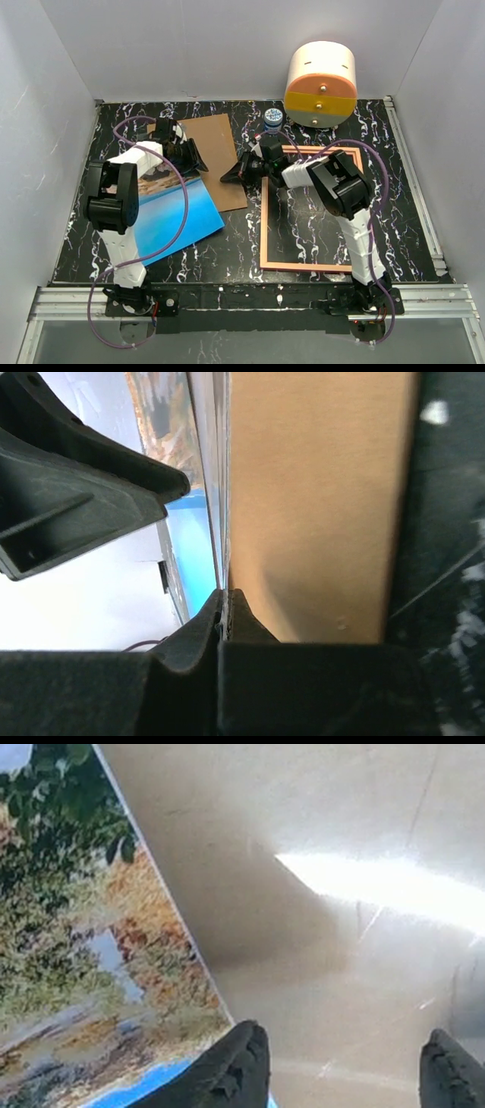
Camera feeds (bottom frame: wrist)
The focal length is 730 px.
### What's the depth of the spot at (37, 875) in this frame? (Unit: cm)
Roughly 13.1 cm.

### depth of the board at (410, 759)
(Unit: cm)
Roughly 15.4 cm.

### i need the depth for the spot at (52, 1083)
(Unit: cm)
Roughly 15.1 cm.

### distance camera the spot at (68, 855)
(Unit: cm)
Roughly 13.1 cm.

### Need the closer of the spot at (325, 1078) and the spot at (126, 907) to the camera.
The spot at (126, 907).

### How far is the spot at (386, 1034) from me, looking through this camera? (Unit: cm)
Roughly 18.9 cm.

### For this image, determine the depth of the spot at (217, 929). (Unit: cm)
Roughly 15.2 cm.

### How far would I have to move to get from the board at (410, 759) to the spot at (126, 907) in a straight line? (Unit: cm)
Roughly 6.7 cm.

